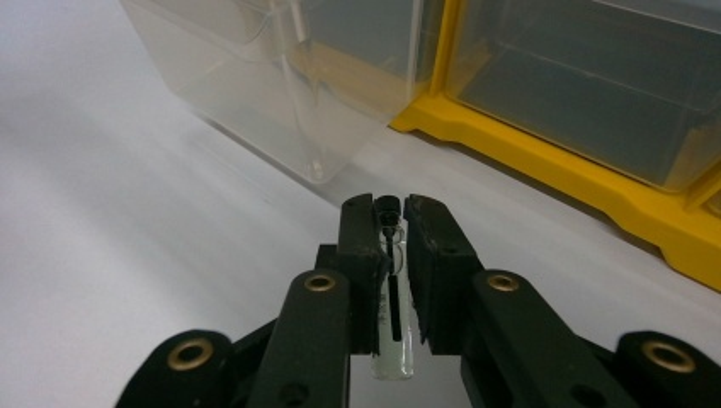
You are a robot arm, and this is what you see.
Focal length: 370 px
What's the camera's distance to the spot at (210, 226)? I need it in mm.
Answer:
179 mm, roughly.
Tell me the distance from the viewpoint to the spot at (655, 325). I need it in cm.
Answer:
I'd say 14.7 cm.
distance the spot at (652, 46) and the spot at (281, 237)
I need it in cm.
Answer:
I'd say 16.1 cm.
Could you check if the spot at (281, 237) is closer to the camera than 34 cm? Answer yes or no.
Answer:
Yes
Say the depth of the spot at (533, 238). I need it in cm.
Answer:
Roughly 17.2 cm.
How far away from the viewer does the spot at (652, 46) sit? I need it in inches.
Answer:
Its depth is about 4.9 in.
